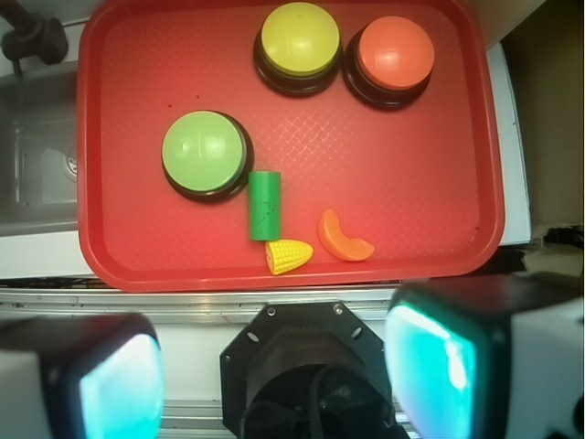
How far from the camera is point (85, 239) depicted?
0.915 ft

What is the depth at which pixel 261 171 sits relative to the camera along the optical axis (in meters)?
0.265

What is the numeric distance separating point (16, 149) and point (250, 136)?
24.8cm

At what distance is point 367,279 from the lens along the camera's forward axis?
0.910ft

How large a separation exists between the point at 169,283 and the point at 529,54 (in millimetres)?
433

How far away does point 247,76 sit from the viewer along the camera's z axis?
296mm

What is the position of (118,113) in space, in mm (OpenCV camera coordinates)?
(-159, -110, 293)

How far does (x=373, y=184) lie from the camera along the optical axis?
29.2 cm

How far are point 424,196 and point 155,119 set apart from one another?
0.275 metres

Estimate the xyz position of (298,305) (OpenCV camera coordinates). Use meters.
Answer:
(0.019, 0.074, 0.272)

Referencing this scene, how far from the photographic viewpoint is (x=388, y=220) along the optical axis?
29.1 cm

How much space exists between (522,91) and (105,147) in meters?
0.438

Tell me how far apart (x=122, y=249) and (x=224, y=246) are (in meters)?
0.100

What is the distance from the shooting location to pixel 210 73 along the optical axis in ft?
0.970

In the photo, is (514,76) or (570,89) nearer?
(570,89)

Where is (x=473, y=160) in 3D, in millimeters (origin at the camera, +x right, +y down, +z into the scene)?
(197, -64, 295)

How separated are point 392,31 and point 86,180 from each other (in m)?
0.316

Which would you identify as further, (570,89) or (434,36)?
(434,36)

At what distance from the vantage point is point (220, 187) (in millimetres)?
264

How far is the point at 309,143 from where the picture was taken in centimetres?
29.3
